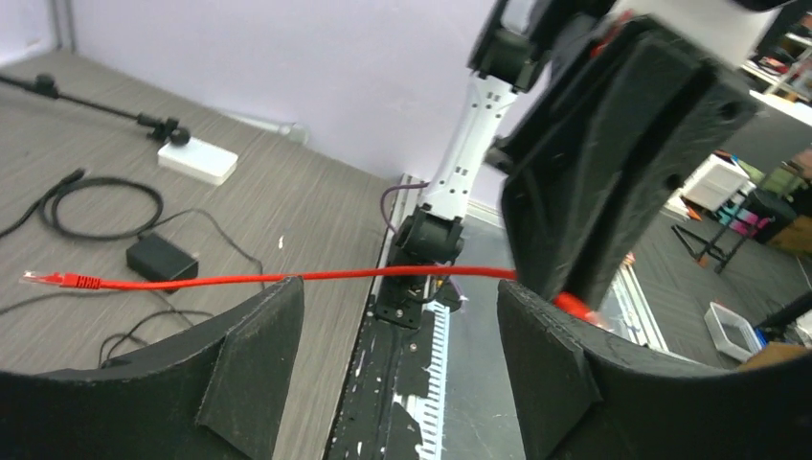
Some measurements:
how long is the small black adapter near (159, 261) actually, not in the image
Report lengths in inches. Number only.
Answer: 3.0
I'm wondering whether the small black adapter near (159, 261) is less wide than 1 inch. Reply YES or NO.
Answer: NO
